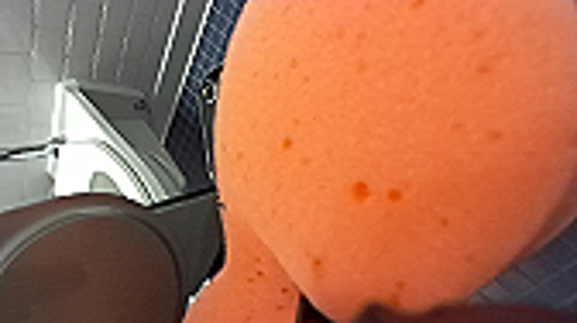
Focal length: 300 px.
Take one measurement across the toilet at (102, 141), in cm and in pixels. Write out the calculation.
True size ≈ 34.4 cm
Endpoints: (54, 135), (163, 149)
Apparent size = √((163 − 54)² + (149 − 135)²) = 110 px
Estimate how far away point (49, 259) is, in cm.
15.2
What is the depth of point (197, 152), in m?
1.206
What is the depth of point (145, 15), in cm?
92.3
